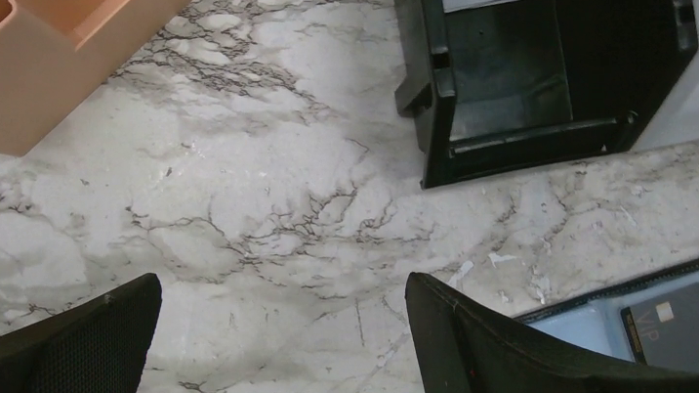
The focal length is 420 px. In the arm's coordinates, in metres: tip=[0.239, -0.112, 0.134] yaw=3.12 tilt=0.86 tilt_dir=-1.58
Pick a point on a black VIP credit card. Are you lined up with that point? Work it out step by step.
Black VIP credit card: at (669, 322)
Going straight down, the gripper lands at: (292, 254)
Error right in the image ≈ 0.235 m
Error up in the image ≈ -0.042 m
Image right, in the arm's axes = (cos(yaw), sin(yaw)) = (cos(3.12), sin(3.12)) = (-1.000, 0.022)
Image up, in the arm's axes = (-sin(yaw), cos(yaw)) = (-0.022, -1.000)
Move = error right × image right + error up × image up = 0.235 × (-1.000, 0.022) + (-0.042) × (-0.022, -1.000) = (-0.234, 0.047) m
New position = tip + move = (0.239, -0.112) + (-0.234, 0.047) = (0.005, -0.065) m
Distance to move = √((-0.234)² + 0.047²) = 0.239 m
Lined up (within 0.02 m)? 0.239 ≥ 0.02, so no
